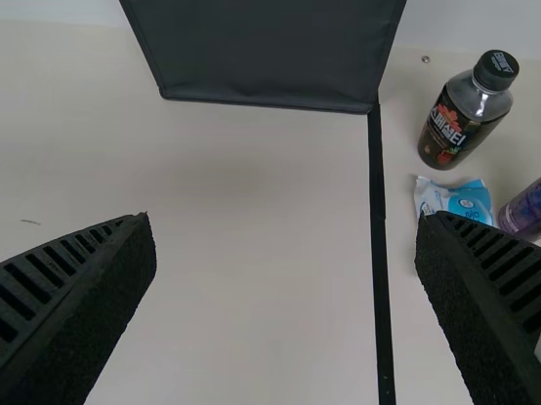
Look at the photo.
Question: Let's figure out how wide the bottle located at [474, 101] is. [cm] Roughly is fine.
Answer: The bottle located at [474, 101]: about 7 cm.

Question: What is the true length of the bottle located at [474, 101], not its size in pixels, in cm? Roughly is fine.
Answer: 16 cm end to end.

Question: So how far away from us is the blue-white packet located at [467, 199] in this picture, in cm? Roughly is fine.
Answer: Somewhere near 43 cm.

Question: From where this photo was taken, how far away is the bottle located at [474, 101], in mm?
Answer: 401 mm.

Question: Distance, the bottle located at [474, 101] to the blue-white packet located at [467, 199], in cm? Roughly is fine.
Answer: About 11 cm apart.

